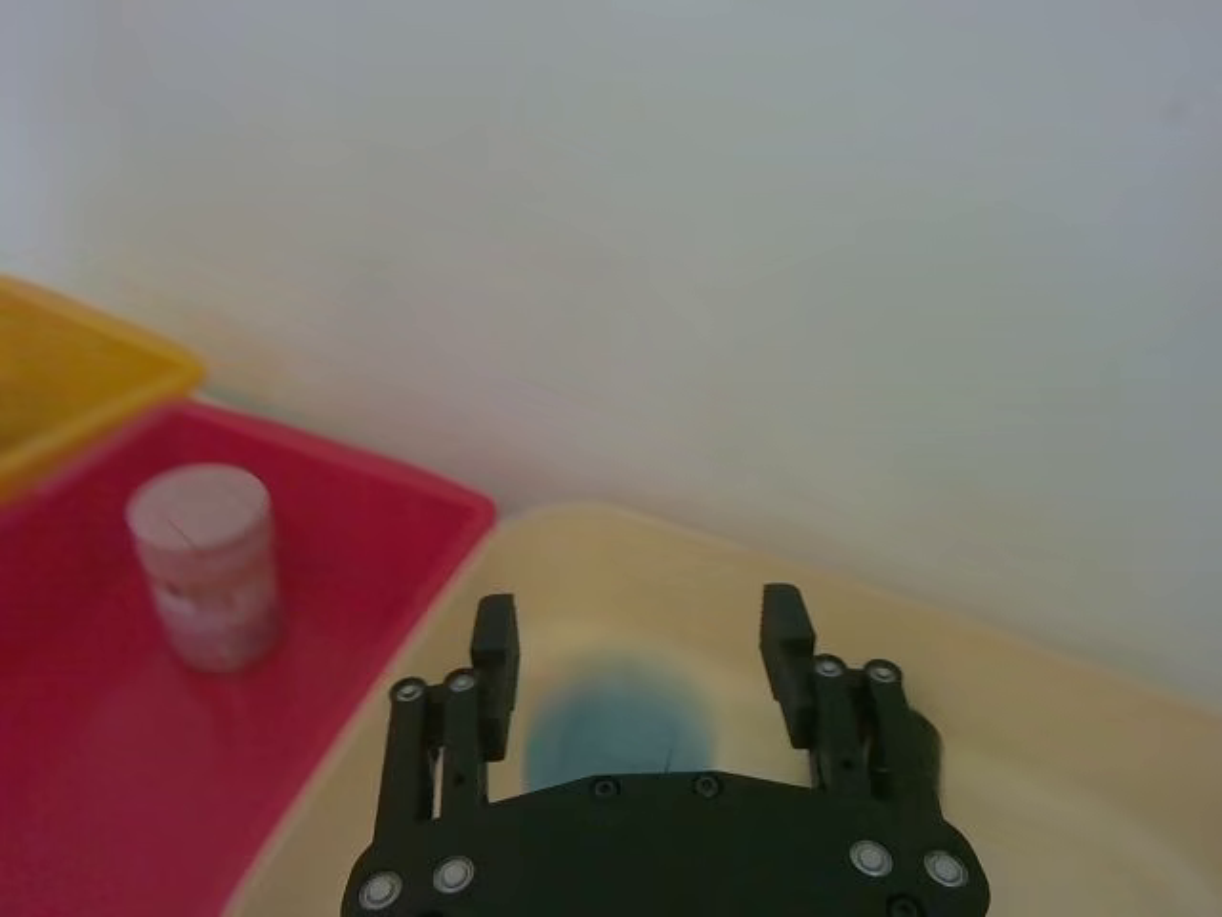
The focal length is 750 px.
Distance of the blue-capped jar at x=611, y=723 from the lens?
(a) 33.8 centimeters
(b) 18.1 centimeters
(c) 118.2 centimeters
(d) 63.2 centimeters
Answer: a
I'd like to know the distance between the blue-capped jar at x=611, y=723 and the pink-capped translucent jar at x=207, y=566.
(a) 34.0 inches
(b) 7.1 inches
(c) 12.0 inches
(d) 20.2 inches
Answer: b
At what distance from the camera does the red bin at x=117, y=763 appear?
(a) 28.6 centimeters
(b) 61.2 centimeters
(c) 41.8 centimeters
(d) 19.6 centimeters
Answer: a
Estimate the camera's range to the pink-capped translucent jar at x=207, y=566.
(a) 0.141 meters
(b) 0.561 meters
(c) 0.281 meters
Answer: c
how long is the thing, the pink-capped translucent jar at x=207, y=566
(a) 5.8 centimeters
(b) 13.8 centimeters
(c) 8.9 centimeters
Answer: c
